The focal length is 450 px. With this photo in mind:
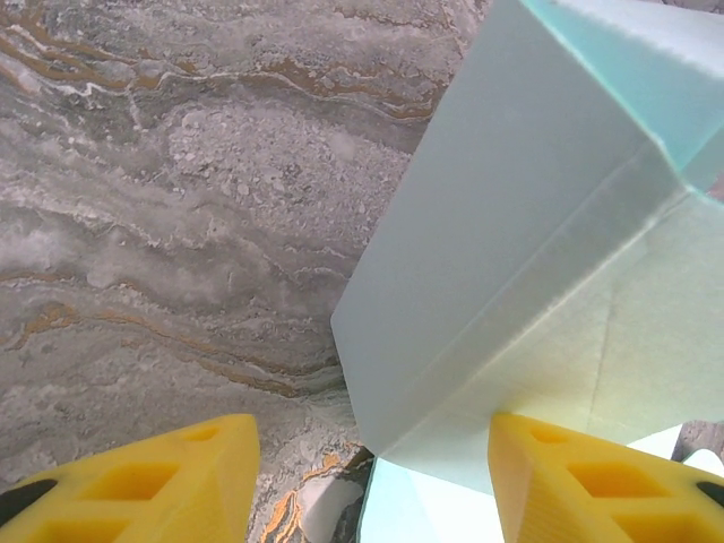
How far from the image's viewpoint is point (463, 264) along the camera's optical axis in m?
0.080

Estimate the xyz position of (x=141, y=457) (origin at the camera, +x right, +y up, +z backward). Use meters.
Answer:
(-0.036, -0.030, -0.071)

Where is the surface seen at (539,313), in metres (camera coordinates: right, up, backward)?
(0.026, -0.006, -0.067)

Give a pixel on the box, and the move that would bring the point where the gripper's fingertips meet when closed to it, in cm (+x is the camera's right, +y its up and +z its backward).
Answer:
[509, 260], offset (2.1, 3.7, 2.3)

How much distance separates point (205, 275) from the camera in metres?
0.133

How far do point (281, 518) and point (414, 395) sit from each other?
0.203ft

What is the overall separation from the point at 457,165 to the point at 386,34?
15.8 cm

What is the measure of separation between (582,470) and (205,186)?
0.126 m

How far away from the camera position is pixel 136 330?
0.389 ft

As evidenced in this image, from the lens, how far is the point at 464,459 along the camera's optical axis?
11.4 cm

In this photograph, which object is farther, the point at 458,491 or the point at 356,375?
the point at 458,491

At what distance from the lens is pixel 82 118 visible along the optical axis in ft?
0.417

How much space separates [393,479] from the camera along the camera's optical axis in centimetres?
14.3

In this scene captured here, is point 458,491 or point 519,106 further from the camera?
point 458,491

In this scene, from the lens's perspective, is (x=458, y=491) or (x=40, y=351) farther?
(x=458, y=491)

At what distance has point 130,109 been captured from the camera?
13.5 centimetres

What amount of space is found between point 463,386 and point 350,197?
0.335 feet

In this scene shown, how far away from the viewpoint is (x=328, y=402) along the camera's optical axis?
141 millimetres
